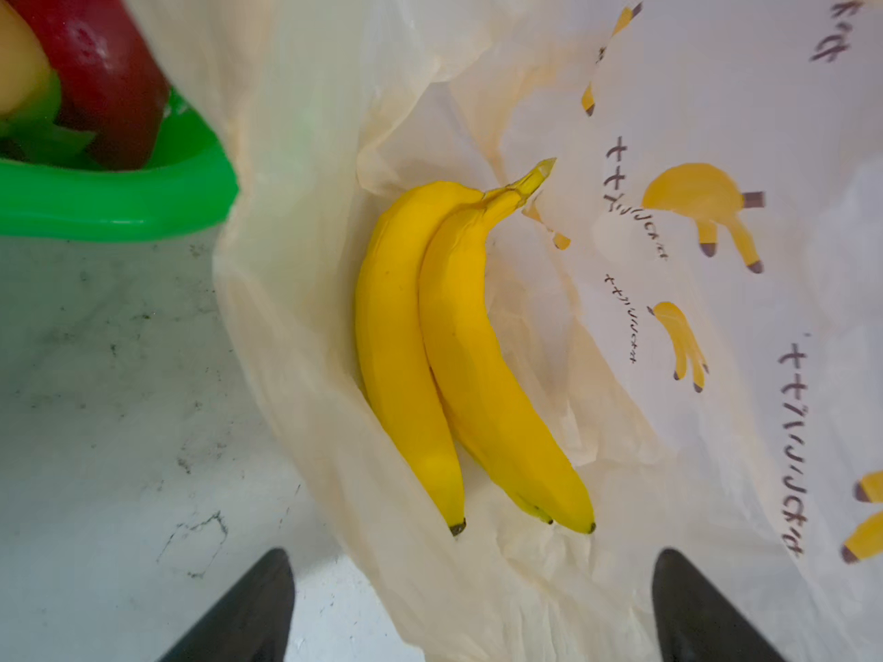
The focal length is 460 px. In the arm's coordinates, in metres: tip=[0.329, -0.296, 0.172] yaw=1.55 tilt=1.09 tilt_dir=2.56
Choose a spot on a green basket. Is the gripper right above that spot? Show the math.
Green basket: pixel (141, 213)
Where the gripper would land: (212, 551)
Error right in the picture: about -0.064 m
Error up in the picture: about 0.077 m
Picture right, in the arm's axes = (cos(yaw), sin(yaw)) = (cos(1.55), sin(1.55)) = (0.021, 1.000)
Picture up, in the arm's axes = (-sin(yaw), cos(yaw)) = (-1.000, 0.021)
Move = error right * picture right + error up * picture up = -0.064 * (0.021, 1.000) + 0.077 * (-1.000, 0.021) = (-0.078, -0.062) m
Target = tip + move = (0.329, -0.296) + (-0.078, -0.062) = (0.251, -0.358) m
Distance to move = sqrt((-0.078)^2 + (-0.062)^2) = 0.100 m
Lined up (within 0.02 m)? 0.100 >= 0.02, so no
